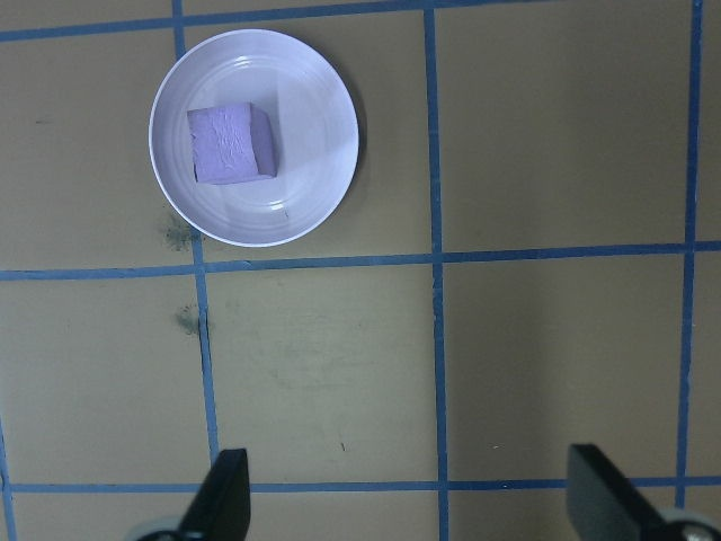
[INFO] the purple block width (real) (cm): 7
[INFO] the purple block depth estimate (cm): 45
